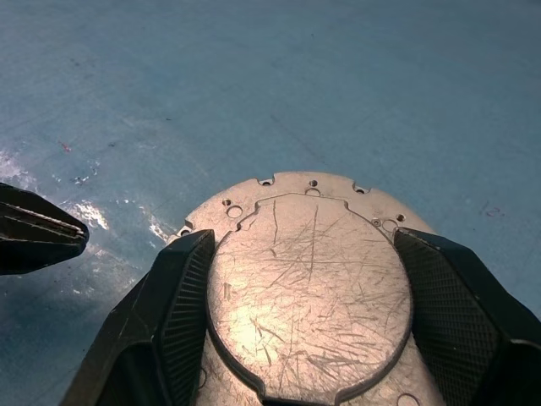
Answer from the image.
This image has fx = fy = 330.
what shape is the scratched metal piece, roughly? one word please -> round
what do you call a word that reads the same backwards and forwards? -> a palindrome
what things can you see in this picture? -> there's a scratched round metal piece, black gripper fingers, and a dark pointed thing at the left, all over a blue surface.
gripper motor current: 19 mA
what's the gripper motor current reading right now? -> 19 mA
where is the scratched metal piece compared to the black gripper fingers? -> it's between the two black gripper fingers.
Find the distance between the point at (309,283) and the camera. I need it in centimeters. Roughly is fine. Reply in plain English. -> It's 9 centimetres away.
